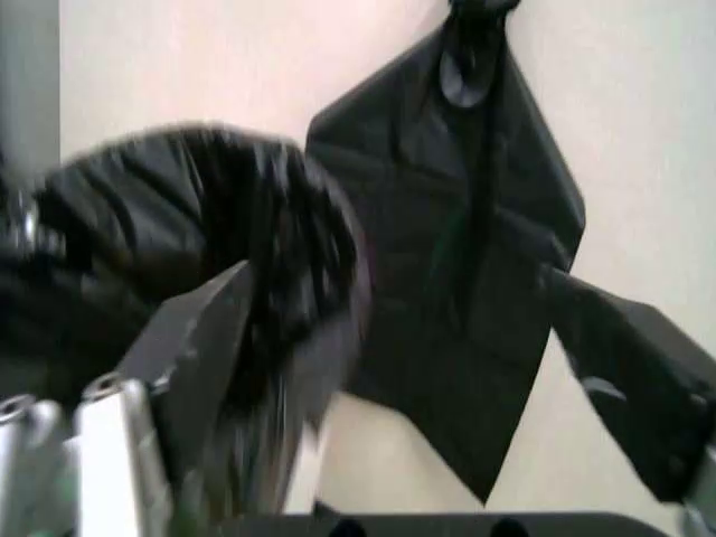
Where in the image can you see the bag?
(213, 224)

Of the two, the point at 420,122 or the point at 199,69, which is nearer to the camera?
the point at 420,122

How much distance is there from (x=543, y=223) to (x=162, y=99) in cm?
51.1

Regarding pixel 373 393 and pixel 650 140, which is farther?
pixel 373 393

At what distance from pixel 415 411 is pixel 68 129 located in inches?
24.96

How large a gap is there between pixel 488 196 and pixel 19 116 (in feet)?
3.442

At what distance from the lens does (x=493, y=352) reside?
1.264ft

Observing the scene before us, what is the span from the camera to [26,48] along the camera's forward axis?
79.5 cm

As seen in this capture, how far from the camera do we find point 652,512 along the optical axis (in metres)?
0.410

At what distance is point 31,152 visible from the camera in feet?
2.803

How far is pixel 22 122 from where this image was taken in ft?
2.761

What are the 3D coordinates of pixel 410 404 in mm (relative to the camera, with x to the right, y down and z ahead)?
(72, 121, 447)

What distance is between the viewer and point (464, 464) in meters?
0.417

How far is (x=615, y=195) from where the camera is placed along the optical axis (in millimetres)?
369

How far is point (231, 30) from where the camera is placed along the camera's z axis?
470 mm

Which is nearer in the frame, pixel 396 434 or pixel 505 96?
pixel 505 96

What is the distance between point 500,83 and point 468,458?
306 mm

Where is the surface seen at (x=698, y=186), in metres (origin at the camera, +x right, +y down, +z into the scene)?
(0.338, -0.064, 0.345)
